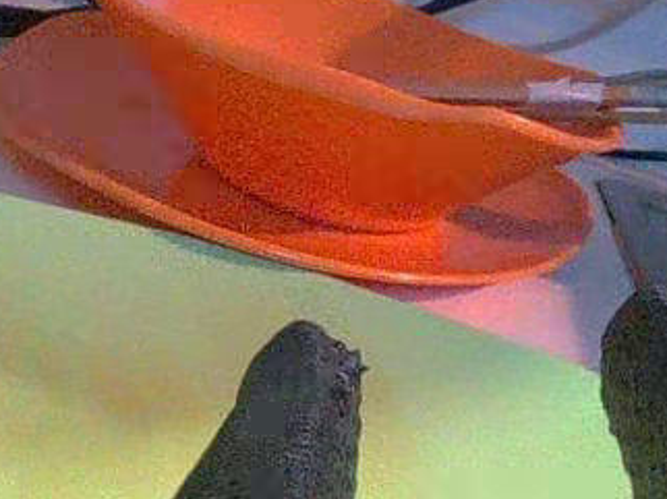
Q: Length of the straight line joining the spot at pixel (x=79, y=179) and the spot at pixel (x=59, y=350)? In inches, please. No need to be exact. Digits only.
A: 3
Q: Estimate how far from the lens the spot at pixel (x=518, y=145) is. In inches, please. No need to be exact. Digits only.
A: 9
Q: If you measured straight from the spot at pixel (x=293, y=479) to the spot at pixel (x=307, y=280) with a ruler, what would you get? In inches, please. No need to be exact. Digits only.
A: 6
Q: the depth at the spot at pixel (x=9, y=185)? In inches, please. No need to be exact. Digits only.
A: 10
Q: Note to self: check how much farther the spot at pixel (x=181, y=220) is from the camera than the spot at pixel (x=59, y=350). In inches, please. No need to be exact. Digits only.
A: 2
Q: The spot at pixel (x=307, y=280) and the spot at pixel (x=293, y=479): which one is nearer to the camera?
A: spot at pixel (x=293, y=479)
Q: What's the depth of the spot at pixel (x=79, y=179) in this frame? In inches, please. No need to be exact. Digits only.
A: 10
